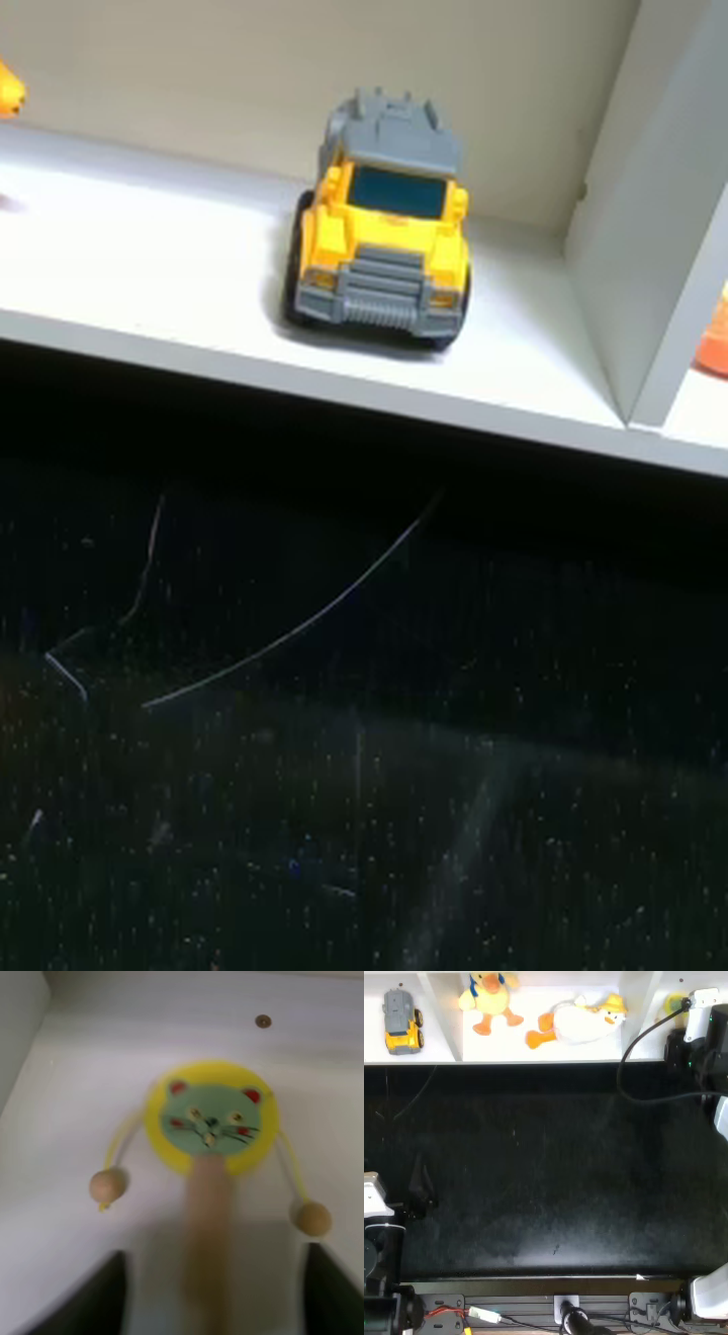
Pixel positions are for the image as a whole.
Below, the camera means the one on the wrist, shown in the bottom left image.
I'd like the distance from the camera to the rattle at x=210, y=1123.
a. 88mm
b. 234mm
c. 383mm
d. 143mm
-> d.
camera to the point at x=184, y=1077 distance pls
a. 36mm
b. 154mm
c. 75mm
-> b.
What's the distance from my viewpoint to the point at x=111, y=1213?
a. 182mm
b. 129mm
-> b.
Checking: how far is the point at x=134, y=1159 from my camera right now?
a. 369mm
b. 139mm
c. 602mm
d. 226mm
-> b.
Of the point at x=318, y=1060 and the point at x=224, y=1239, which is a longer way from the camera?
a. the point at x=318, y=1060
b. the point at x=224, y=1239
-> a.
